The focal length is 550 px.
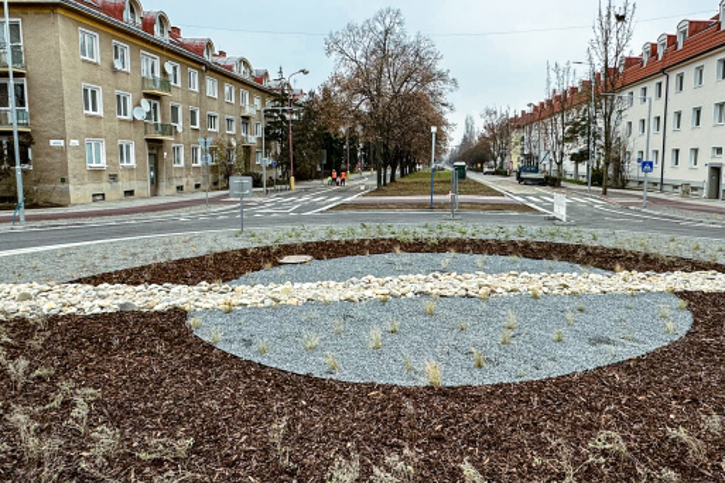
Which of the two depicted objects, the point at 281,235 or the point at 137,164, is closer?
the point at 281,235

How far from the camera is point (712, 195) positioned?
1188 inches

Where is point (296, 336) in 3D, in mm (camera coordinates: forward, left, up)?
(6342, 676, -1042)

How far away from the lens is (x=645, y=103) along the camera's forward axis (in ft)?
132

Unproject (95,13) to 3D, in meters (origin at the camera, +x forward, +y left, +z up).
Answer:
(28.66, 12.75, 11.26)

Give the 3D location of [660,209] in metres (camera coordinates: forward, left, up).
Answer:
(24.44, -14.19, 1.52)

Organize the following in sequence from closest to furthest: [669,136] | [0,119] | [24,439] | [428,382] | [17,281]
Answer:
[24,439] → [428,382] → [17,281] → [0,119] → [669,136]

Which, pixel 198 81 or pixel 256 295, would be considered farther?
pixel 198 81

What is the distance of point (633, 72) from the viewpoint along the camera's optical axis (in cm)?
4296

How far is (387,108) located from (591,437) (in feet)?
130

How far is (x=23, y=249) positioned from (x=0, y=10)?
1975 cm

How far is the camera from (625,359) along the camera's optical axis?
17.2 feet

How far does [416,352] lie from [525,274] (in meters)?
4.04

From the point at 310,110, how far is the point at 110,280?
5244 centimetres

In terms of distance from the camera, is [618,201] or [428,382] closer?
[428,382]

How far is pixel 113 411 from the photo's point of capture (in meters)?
4.66

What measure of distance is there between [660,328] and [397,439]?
392 centimetres

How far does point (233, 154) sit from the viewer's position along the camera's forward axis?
44278 mm

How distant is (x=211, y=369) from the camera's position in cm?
547

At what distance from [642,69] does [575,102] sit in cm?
1941

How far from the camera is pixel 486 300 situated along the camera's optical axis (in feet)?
25.0

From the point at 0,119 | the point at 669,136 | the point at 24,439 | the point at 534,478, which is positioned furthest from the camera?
the point at 669,136

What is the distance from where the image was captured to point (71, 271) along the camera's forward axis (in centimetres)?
1057
